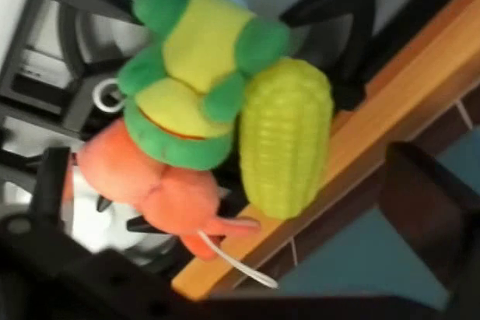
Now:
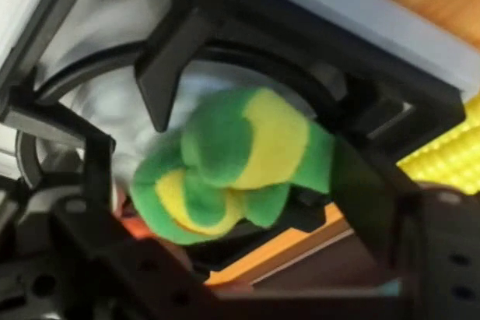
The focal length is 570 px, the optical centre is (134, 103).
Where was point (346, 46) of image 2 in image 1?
out of view
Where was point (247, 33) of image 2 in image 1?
out of view
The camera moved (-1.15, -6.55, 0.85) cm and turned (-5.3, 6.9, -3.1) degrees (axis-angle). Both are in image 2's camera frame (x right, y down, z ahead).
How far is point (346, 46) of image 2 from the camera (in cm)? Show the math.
Match in image 1: out of view, so can't triangulate
Estimated depth ≈ 17.0 cm
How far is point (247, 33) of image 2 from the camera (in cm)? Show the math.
Match in image 1: out of view, so can't triangulate
Estimated depth ≈ 16.3 cm
